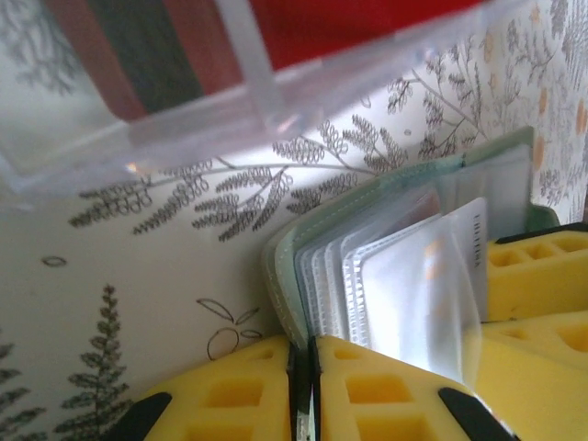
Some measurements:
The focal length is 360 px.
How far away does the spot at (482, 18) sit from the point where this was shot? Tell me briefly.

About 0.171m.

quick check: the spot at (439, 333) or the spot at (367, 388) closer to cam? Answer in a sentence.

The nearer one is the spot at (367, 388).

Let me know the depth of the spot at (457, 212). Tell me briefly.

About 0.108m.

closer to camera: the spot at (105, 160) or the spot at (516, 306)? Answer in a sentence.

The spot at (105, 160) is nearer.

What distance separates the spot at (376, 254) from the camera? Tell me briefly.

Somewhere near 0.093m.

